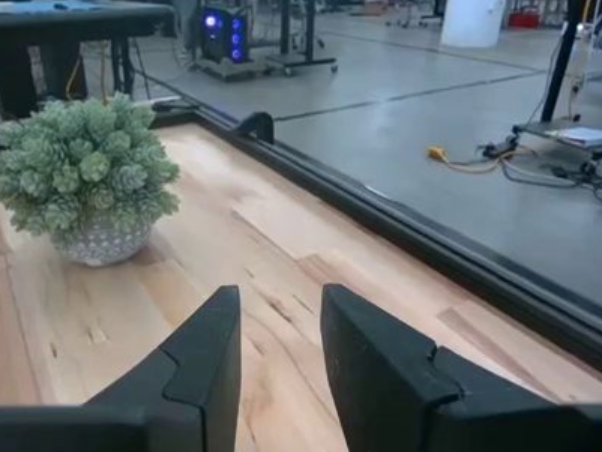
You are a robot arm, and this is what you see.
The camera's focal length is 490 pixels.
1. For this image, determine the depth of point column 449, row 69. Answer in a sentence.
Seen from the camera, point column 449, row 69 lies at a depth of 4918 millimeters.
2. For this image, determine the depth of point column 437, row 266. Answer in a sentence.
Seen from the camera, point column 437, row 266 lies at a depth of 446 millimeters.
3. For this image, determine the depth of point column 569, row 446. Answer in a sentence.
Seen from the camera, point column 569, row 446 lies at a depth of 40 millimeters.
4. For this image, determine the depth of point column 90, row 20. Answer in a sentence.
Seen from the camera, point column 90, row 20 lies at a depth of 1033 millimeters.
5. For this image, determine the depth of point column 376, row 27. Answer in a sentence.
Seen from the camera, point column 376, row 27 lies at a depth of 5978 millimeters.
